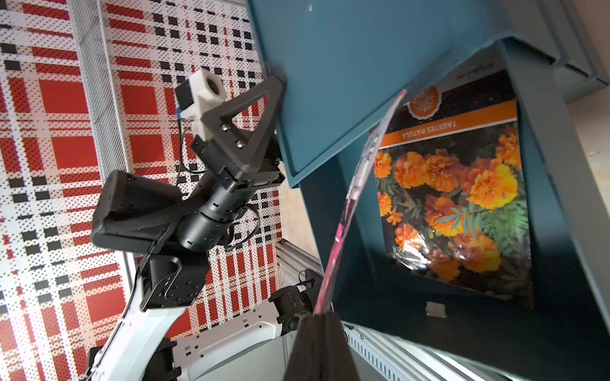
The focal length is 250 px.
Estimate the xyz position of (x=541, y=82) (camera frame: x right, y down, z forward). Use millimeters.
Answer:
(106, -45, 105)

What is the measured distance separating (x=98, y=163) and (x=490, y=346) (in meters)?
0.790

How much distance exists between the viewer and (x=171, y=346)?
455 millimetres

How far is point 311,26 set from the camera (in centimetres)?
18.9

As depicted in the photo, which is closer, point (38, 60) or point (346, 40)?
point (346, 40)

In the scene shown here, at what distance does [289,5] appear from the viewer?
0.694 feet

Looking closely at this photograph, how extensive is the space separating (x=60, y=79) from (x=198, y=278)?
59.2 cm

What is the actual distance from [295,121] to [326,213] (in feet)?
0.292

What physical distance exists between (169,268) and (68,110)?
1.780ft

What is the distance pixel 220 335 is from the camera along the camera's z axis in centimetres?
48.4

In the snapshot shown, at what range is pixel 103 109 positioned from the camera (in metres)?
0.608

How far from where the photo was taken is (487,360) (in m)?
0.114

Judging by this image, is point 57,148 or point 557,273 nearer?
point 557,273

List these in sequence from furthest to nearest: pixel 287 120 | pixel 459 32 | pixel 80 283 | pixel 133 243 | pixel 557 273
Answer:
pixel 80 283 > pixel 133 243 > pixel 287 120 > pixel 557 273 > pixel 459 32

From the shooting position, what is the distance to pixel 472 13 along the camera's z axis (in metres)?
0.098

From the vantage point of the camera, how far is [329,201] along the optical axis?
25.5 centimetres

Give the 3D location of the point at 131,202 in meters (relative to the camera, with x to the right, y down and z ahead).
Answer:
(-0.166, 0.011, 0.247)

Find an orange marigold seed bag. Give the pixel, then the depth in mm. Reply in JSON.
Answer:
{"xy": [455, 196], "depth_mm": 170}
